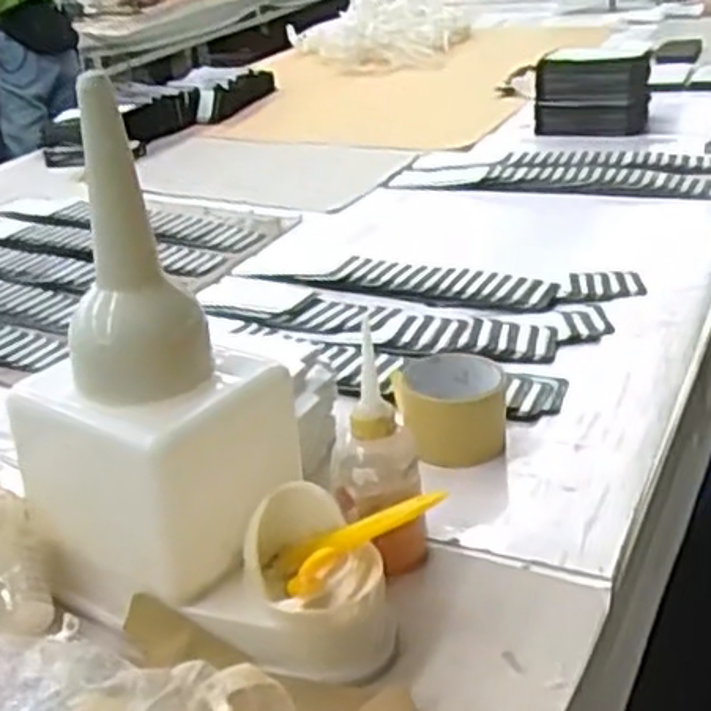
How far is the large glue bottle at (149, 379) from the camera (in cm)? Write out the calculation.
Edges: (83, 74), (190, 602)
Actual size ≈ 33.7 cm
Apparent size = sqrt((190 - 83)^2 + (602 - 74)^2) = 539 px
Focal length ≈ 980 px
Depth = focal length * actual size / apparent size = 980 * 33.7 / 539 = 61.3 cm
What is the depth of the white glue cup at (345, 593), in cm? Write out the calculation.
Edges: (284, 483), (359, 679)
Actual size ≈ 12.8 cm
Apparent size = sqrt((359 - 284)^2 + (679 - 483)^2) = 210 px
Depth = focal length * actual size / apparent size = 980 * 12.8 / 210 = 59.7 cm
